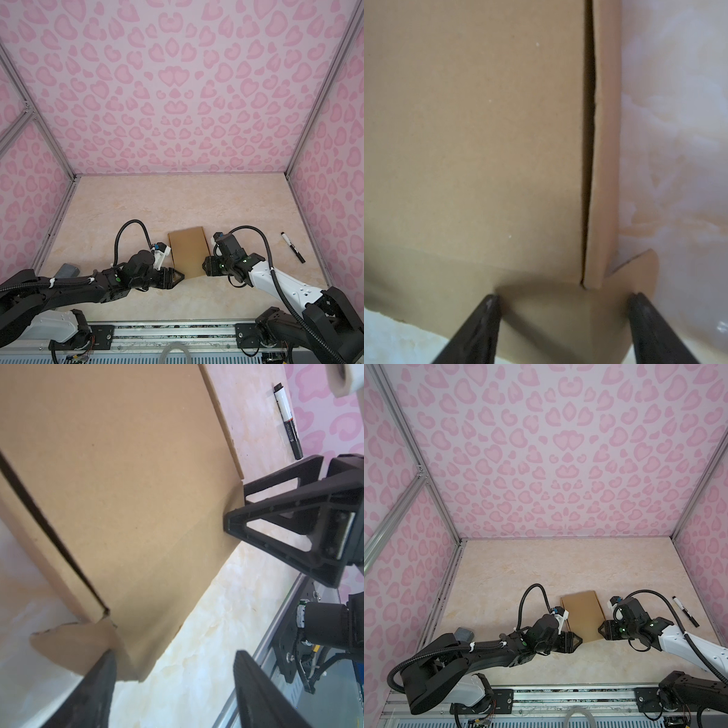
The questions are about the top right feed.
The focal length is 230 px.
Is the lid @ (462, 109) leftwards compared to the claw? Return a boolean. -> True
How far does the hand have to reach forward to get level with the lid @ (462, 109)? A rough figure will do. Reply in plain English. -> The gripper's remaining advance to be level with the lid @ (462, 109) is 4 centimetres.
